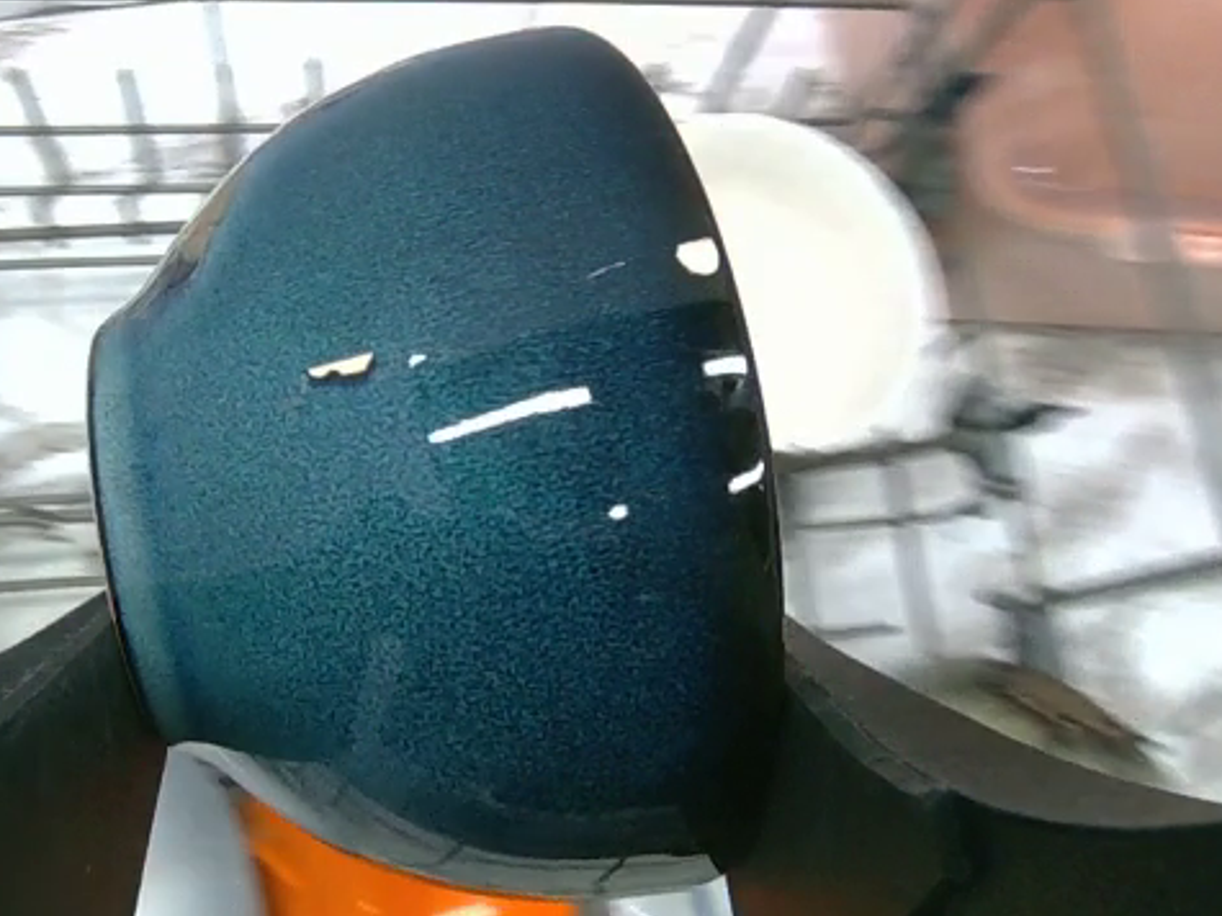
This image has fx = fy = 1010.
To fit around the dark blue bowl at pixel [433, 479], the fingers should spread 6.9 cm.
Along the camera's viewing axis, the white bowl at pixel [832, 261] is 35.5 cm out.
